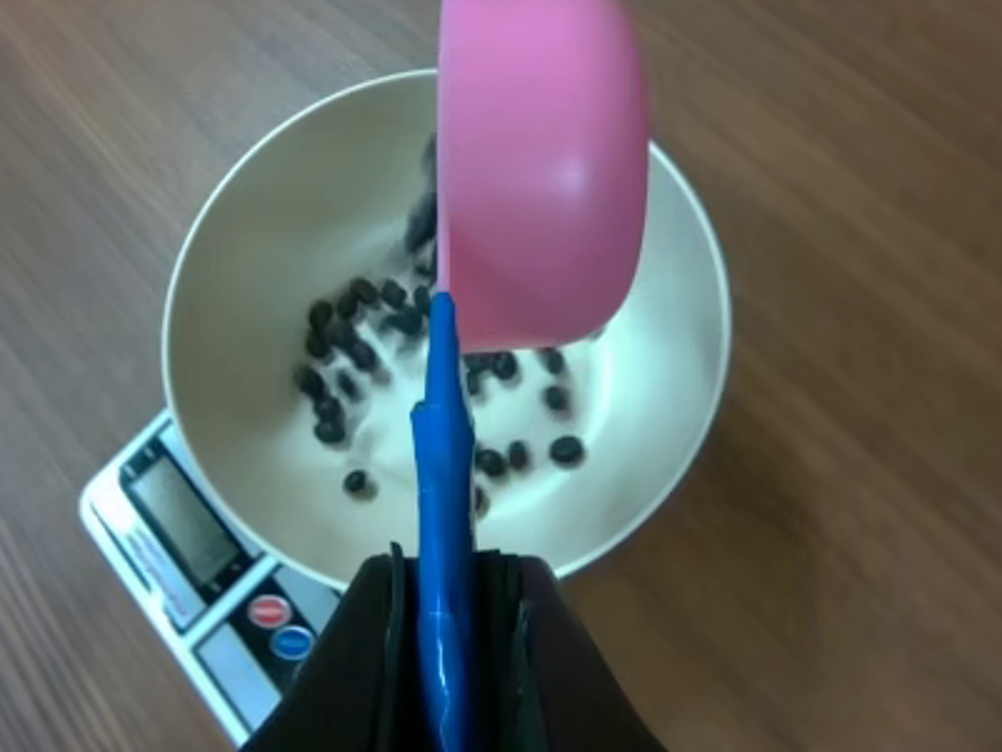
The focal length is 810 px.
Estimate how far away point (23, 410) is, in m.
0.35
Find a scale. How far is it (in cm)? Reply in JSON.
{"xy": [238, 613], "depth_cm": 29.5}
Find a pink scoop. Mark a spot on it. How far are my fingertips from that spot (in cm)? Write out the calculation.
Where the fingertips would meet: at (459, 598), depth ≈ 9.5 cm
Pink scoop: at (538, 63), depth ≈ 12.8 cm
Forward = object depth - fingertip depth = 12.8 - 9.5 = 3.3 cm
Right of the fingertips ≈ 1.2 cm
Down from the fingertips ≈ -7.2 cm
Total distance = √(forward² + right² + down²) = √(3.3² + 1.2² + (-7.2)²) = 8.0 cm
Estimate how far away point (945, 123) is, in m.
0.35
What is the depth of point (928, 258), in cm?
33.2
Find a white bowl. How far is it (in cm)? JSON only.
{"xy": [301, 218], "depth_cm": 29.1}
